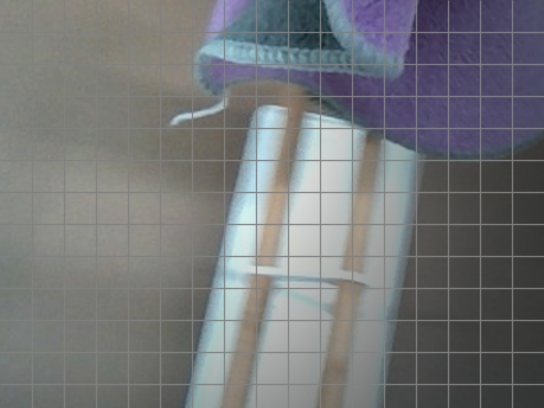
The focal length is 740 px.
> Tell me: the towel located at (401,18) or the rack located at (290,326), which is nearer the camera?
The nearer one is the towel.
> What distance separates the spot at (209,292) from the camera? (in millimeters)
The depth is 458 mm.
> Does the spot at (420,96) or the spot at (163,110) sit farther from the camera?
The spot at (163,110) is deeper.
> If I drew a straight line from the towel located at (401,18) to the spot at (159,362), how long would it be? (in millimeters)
297 mm
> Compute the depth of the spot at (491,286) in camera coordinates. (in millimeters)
459 mm or so.
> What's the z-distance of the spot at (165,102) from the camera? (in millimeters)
The depth is 488 mm.
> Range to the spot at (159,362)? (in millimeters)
I'd estimate 448 mm.
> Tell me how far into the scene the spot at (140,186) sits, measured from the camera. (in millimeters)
It's 474 mm away.
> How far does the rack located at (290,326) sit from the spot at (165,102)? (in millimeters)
My estimate is 165 mm.
